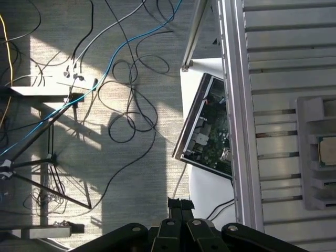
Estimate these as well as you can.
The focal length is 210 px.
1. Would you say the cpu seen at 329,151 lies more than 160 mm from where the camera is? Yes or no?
Yes.
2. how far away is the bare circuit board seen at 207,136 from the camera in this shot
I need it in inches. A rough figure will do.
39 in.
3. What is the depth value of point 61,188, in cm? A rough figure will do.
119 cm.
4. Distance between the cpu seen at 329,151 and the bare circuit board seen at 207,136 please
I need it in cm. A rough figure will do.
65 cm.
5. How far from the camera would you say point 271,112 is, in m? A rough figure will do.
0.38 m.
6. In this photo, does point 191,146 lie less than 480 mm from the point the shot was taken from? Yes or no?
No.
